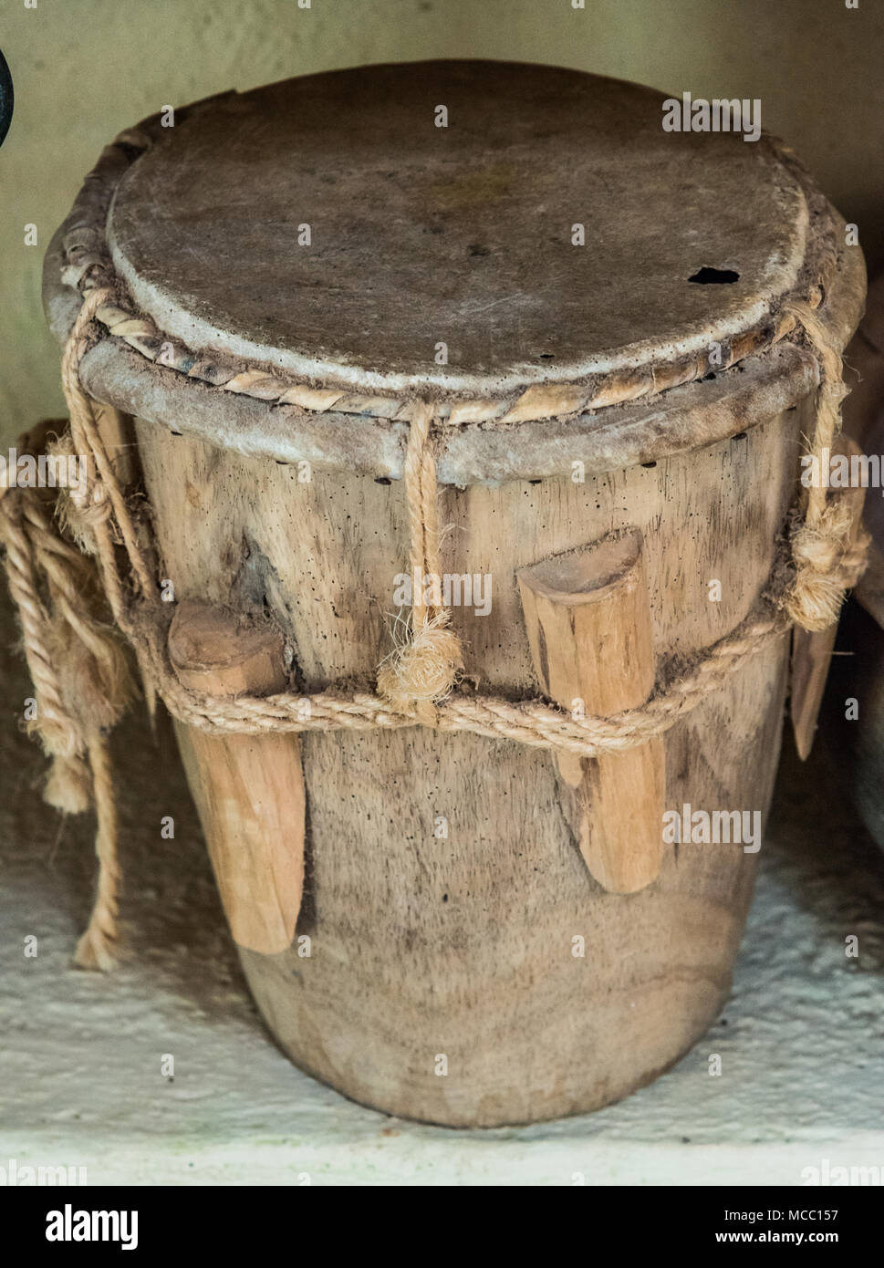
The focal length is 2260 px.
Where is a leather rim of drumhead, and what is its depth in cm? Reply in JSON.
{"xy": [451, 410], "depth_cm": 74.7}
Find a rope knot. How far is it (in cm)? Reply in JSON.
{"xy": [422, 669], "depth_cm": 78.1}
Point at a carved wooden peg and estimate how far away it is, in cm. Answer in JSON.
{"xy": [607, 681], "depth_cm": 79.3}
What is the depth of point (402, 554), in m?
0.78
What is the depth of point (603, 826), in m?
0.84
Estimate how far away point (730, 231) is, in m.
0.83
